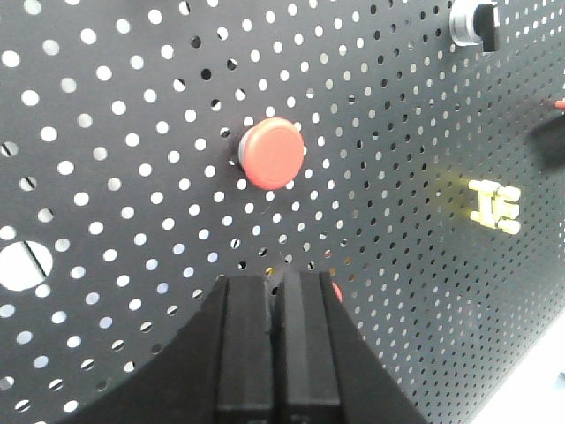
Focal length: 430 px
How far off is pixel x=469, y=381 from whoever took this picture (mm)? No need to be exact. Spell it out.
Answer:
Four hundred eighty-seven millimetres
If you stretched a string from pixel x=469, y=381 straight to pixel x=507, y=152, how long would it be (mm)? No need to be exact. Spell it out.
Answer:
Two hundred fifty-six millimetres
Give an estimate of the distance between pixel x=75, y=284 and pixel x=292, y=282. In mm, please. No need to be exact. Spell it out.
Answer:
One hundred forty-nine millimetres
Compared with pixel x=507, y=152, is pixel x=459, y=49 closer to the camera?
Answer:
Yep
Which is closer to where the photo was taken from, pixel x=485, y=96 or pixel x=75, y=284?
Answer:
Pixel x=75, y=284
